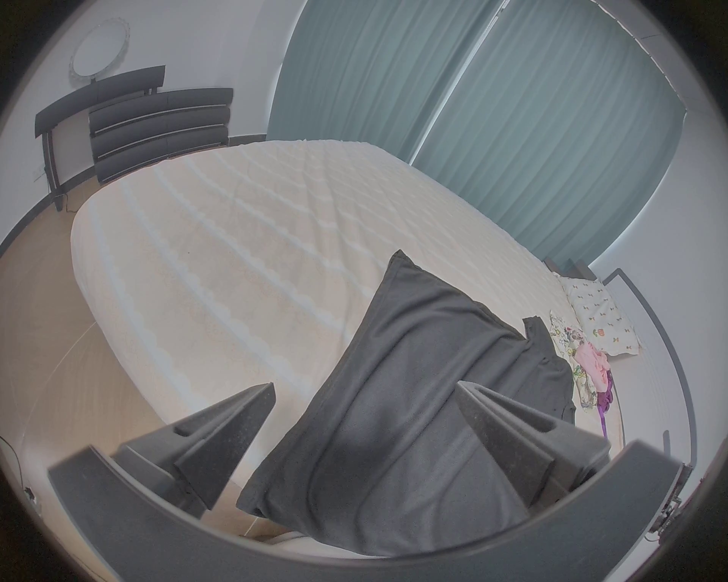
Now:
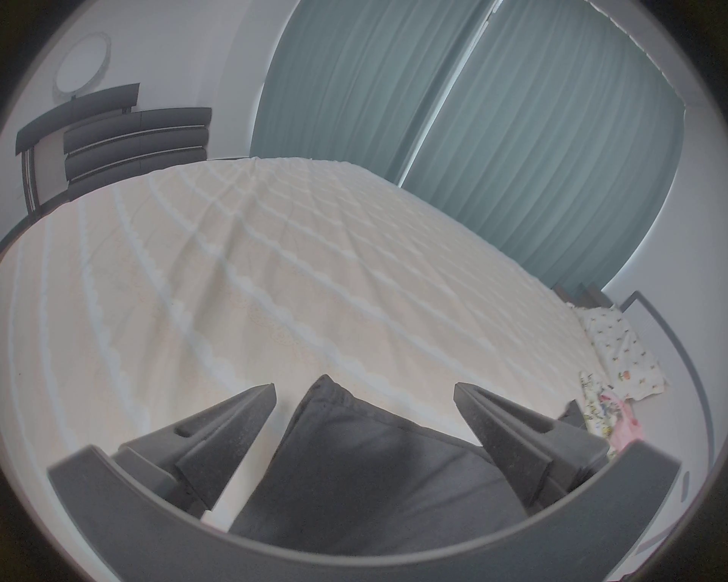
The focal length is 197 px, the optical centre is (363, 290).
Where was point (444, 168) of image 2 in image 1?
[450, 149]
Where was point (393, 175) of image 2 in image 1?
[404, 154]
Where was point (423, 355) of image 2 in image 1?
[437, 258]
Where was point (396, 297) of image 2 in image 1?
[420, 233]
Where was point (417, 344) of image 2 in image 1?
[433, 253]
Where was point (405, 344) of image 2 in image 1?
[428, 252]
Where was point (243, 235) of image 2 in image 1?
[334, 193]
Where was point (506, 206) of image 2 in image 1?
[503, 185]
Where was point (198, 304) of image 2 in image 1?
[333, 222]
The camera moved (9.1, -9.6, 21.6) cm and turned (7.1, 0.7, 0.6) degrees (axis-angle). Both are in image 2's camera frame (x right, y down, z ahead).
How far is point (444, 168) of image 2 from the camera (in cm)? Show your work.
In image 1: (450, 149)
Lens distortion: too large to triangulate
Estimated depth: about 111.2 cm
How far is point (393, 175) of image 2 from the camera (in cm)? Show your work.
In image 1: (404, 154)
Lens distortion: too large to triangulate
Estimated depth: about 125.9 cm
